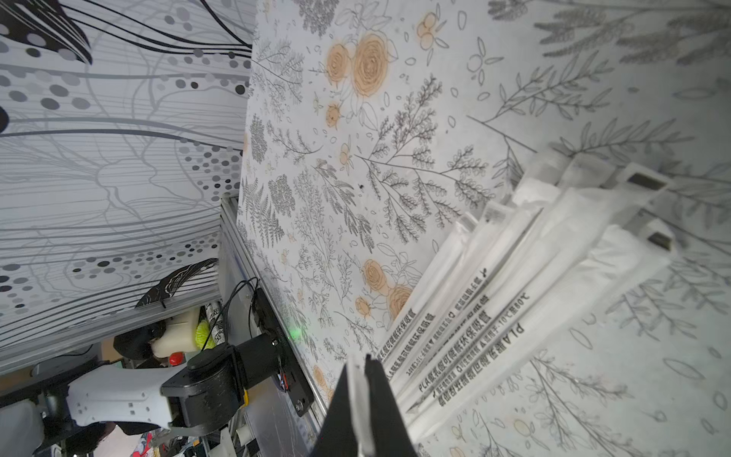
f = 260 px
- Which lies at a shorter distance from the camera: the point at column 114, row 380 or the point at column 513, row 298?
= point at column 513, row 298
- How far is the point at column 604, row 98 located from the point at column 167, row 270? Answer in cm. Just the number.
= 74.7
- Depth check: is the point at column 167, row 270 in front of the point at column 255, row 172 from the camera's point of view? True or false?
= false
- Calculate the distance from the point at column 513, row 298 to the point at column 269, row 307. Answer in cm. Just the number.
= 39.2
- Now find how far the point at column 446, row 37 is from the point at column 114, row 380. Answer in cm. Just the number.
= 54.5
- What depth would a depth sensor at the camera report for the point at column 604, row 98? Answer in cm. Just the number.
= 10.6
